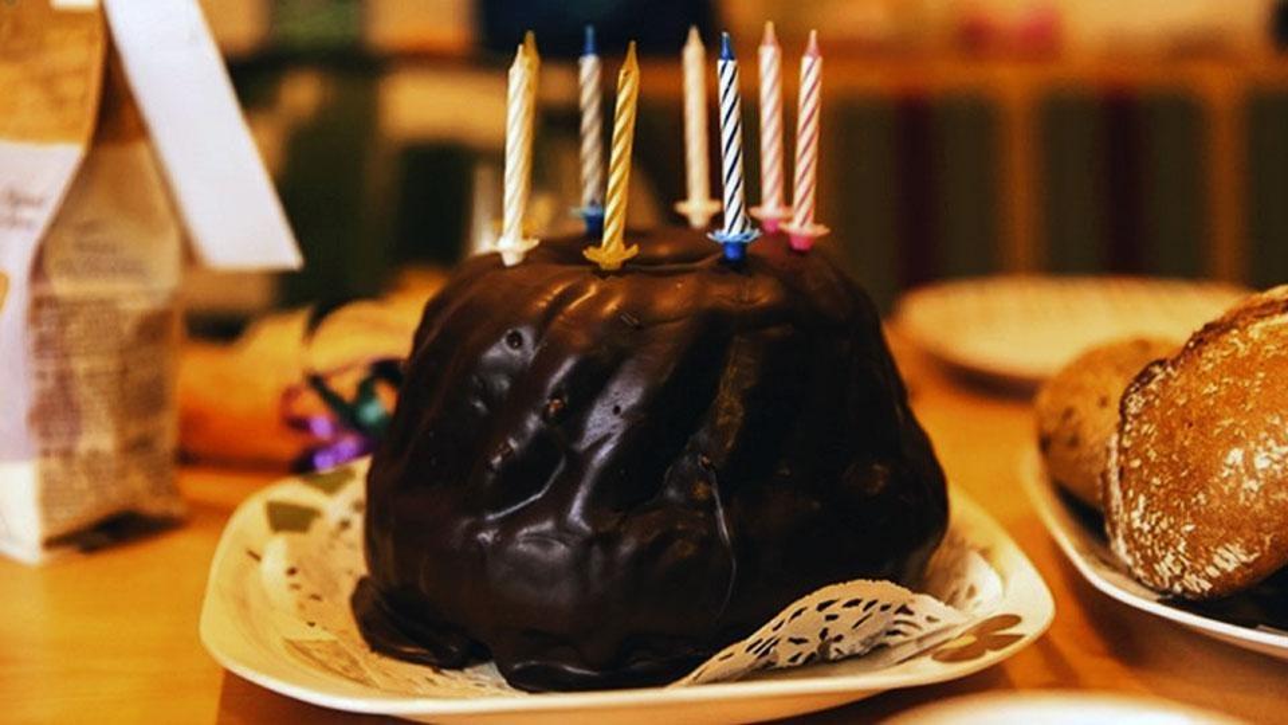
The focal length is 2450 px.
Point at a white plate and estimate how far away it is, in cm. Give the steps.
Position in the image: (1048, 318)
Endpoints: (895, 329), (1247, 292)
Span in pixels = sqrt((1247 - 895)**2 + (329 - 292)**2) = 354 px
Real span ~ 17.8 cm
Depth = focal length * real span / span in pixels = 2450 * 17.8 / 354 = 123.2 cm
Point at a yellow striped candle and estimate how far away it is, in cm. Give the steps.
Position in the image: (620, 169)
Endpoints: (609, 269), (633, 43)
Span in pixels = sqrt((633 - 609)**2 + (269 - 43)**2) = 227 px
Real span ~ 6.9 cm
Depth = focal length * real span / span in pixels = 2450 * 6.9 / 227 = 74.5 cm
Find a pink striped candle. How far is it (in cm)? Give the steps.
Position in the image: (807, 152)
Endpoints: (801, 251), (812, 31)
Span in pixels = sqrt((812 - 801)**2 + (251 - 31)**2) = 220 px
Real span ~ 6.8 cm
Depth = focal length * real span / span in pixels = 2450 * 6.8 / 220 = 75.7 cm
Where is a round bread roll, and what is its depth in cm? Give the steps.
Position in the image: (1088, 411)
Endpoints: (1056, 482), (1123, 340)
Span in pixels = sqrt((1123 - 1056)**2 + (482 - 340)**2) = 157 px
Real span ~ 5.5 cm
Depth = focal length * real span / span in pixels = 2450 * 5.5 / 157 = 85.8 cm
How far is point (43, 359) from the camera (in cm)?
83.0
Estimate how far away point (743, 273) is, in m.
0.741
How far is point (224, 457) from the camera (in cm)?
97.7
